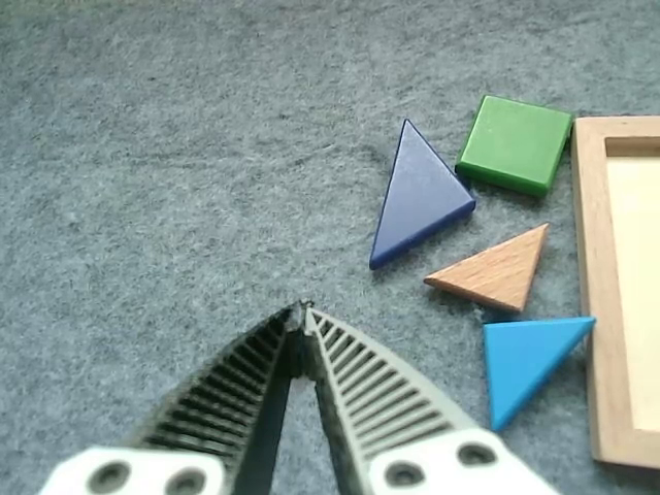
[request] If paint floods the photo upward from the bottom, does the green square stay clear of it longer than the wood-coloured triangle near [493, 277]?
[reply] Yes.
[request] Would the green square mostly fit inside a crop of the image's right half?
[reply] Yes.
